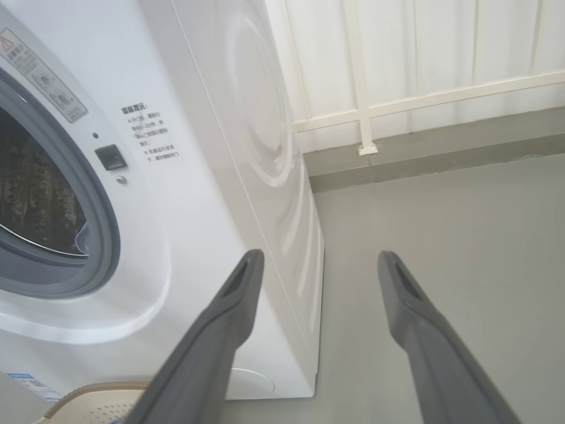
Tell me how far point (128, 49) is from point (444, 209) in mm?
855

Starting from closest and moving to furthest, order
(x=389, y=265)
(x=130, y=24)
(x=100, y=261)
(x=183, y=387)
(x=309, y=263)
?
(x=183, y=387), (x=389, y=265), (x=130, y=24), (x=100, y=261), (x=309, y=263)

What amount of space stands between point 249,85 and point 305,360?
1.354 feet

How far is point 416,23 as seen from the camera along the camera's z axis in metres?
0.956

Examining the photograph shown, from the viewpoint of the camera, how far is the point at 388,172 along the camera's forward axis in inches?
41.38

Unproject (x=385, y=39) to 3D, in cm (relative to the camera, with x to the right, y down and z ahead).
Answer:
(35.6, -59.8, 101.4)

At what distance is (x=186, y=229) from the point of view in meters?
0.299

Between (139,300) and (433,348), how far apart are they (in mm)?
413

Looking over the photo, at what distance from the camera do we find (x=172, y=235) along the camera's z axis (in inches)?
12.04

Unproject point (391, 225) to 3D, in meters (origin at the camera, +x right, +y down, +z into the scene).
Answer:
(0.321, 0.041, 0.833)

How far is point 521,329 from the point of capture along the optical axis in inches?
18.28

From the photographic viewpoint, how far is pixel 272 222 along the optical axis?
1.313 feet

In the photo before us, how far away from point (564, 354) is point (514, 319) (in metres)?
0.091

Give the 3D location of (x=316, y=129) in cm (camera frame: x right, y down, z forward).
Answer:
(14.4, -34.3, 123.0)

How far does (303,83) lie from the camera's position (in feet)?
3.763

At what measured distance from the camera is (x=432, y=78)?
3.403 ft

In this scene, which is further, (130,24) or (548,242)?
(548,242)

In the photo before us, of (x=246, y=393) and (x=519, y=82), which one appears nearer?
(x=246, y=393)

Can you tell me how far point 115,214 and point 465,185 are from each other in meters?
0.973

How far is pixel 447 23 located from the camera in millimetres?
946

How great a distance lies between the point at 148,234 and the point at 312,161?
3.157ft

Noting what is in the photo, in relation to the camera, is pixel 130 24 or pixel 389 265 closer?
pixel 389 265

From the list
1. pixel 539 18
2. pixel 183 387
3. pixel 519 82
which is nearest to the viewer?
pixel 183 387
